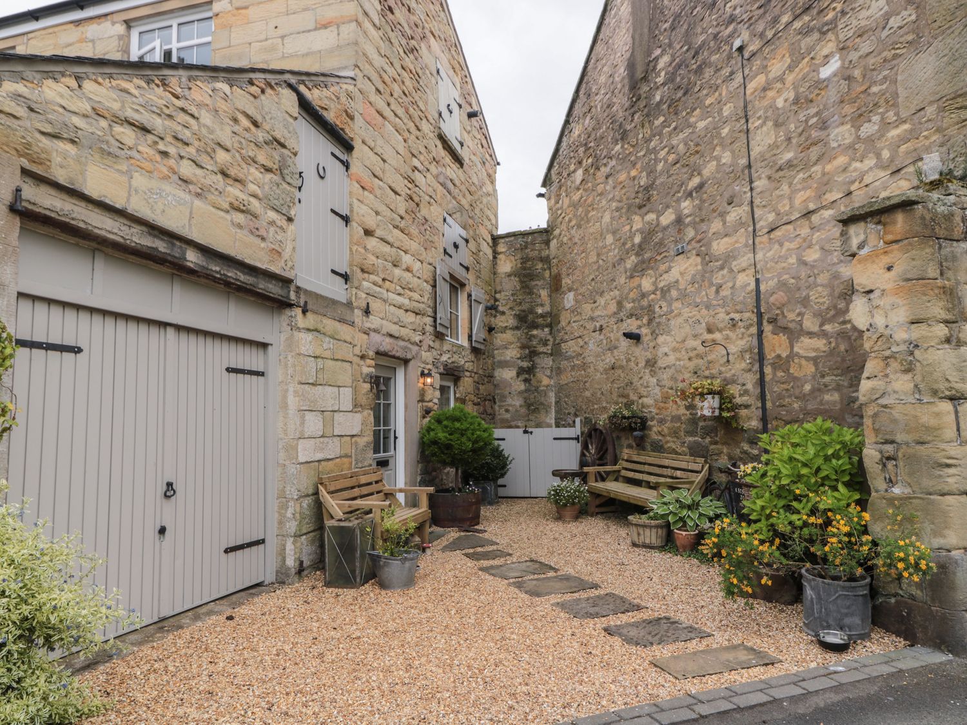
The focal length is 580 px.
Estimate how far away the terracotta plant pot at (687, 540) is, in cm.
560.5
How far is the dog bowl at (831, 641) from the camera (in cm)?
322.9
